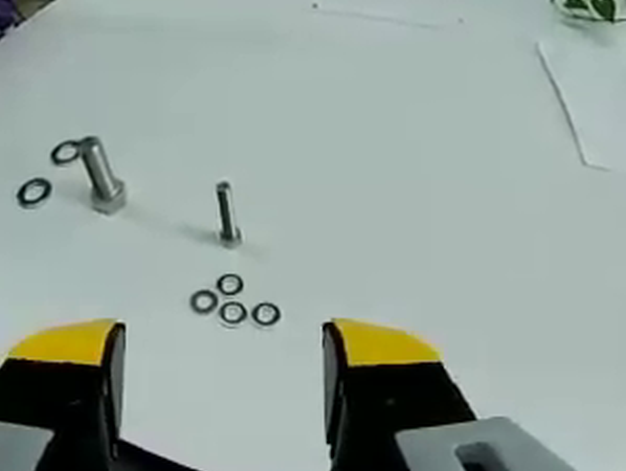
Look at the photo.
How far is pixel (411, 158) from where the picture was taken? 15.6in
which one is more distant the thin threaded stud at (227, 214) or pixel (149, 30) Pixel (149, 30)
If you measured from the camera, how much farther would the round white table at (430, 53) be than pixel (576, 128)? 3.2in
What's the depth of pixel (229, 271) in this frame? 12.5in
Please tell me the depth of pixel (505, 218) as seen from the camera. 14.0in
